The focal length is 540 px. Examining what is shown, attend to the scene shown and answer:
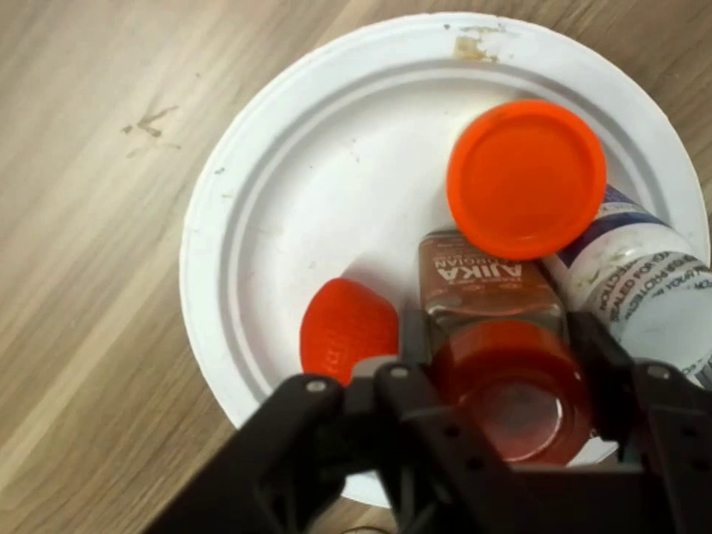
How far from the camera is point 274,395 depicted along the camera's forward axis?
117mm

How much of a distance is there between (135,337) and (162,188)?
72 mm

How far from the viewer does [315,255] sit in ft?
0.777

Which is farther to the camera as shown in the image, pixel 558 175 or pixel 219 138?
pixel 219 138

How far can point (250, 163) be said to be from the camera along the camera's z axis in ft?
0.698

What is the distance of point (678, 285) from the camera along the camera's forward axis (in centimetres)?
13.6

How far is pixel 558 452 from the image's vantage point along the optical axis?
0.440 ft

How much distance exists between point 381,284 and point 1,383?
0.612 ft

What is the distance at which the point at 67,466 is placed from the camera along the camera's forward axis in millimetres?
285

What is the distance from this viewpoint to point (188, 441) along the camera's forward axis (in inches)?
10.88

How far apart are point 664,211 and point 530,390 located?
11.6 cm

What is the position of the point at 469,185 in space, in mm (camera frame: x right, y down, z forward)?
(34, -25, 162)

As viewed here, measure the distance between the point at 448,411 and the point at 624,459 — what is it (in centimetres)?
5.0

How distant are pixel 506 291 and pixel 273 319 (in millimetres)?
122

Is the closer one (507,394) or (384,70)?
(507,394)

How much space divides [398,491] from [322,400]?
0.024m

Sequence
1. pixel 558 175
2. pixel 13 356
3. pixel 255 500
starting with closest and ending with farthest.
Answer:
pixel 255 500, pixel 558 175, pixel 13 356

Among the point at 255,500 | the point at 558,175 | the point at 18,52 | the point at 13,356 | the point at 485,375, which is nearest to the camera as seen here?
the point at 255,500

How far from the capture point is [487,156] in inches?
6.30

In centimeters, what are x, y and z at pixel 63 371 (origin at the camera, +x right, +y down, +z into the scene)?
(-13.6, 4.9, 26.7)

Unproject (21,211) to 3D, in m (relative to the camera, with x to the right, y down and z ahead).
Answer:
(-0.140, -0.024, 0.242)

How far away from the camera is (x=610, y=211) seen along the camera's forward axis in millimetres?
168

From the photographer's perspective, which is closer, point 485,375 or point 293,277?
point 485,375
